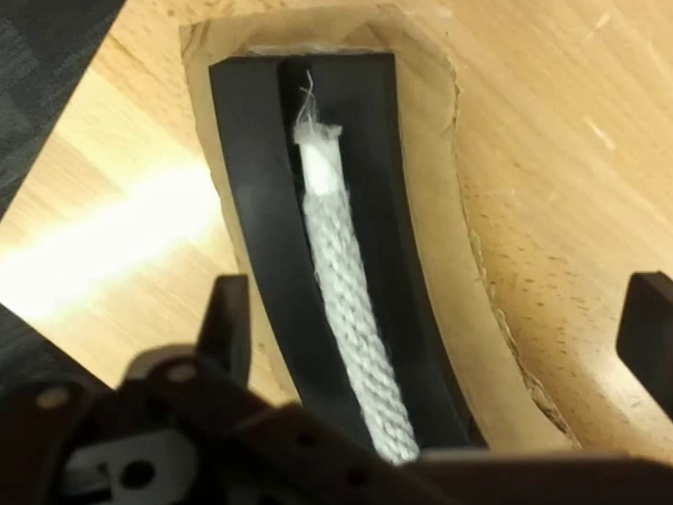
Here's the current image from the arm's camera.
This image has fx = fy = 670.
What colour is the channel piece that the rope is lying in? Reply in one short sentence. The channel piece is black.
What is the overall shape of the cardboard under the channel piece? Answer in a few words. A curved strip
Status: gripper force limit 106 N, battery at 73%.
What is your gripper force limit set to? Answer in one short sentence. My gripper force limit is set to 106 N.
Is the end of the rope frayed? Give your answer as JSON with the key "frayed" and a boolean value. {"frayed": true}
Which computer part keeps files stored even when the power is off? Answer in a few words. The storage drive
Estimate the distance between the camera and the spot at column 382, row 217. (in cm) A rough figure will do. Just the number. 24
